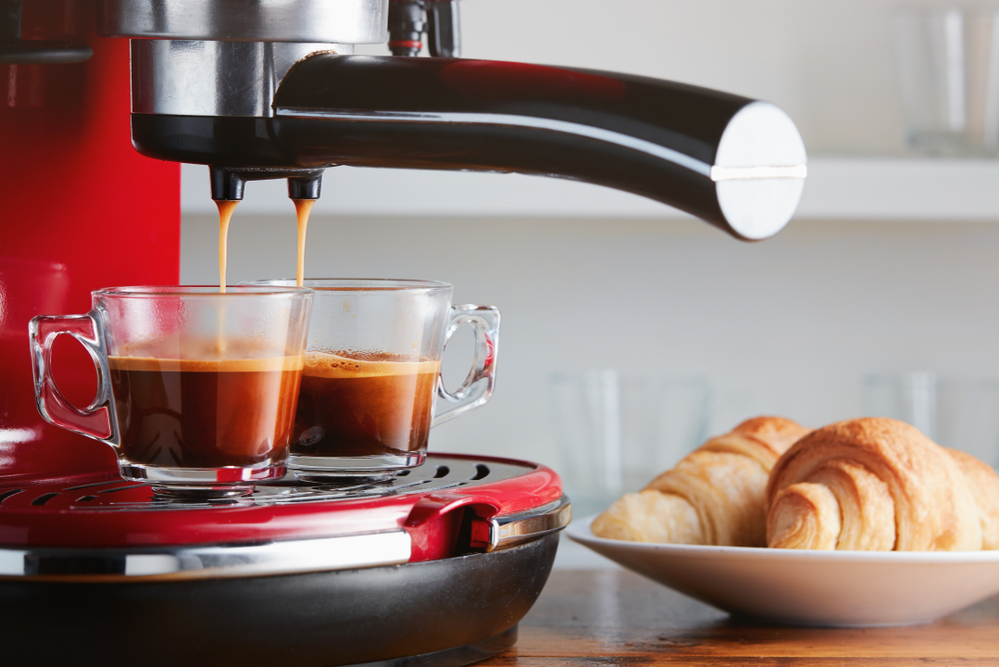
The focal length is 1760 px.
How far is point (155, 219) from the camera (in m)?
0.595
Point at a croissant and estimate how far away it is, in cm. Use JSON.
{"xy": [706, 491], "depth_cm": 65.7}
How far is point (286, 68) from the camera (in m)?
0.506
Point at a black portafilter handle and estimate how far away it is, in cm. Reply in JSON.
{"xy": [506, 135], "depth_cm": 47.2}
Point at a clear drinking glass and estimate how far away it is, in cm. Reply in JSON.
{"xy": [186, 382], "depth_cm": 50.5}
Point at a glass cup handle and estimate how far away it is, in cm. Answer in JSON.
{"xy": [48, 387], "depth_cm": 52.3}
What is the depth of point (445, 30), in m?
0.621
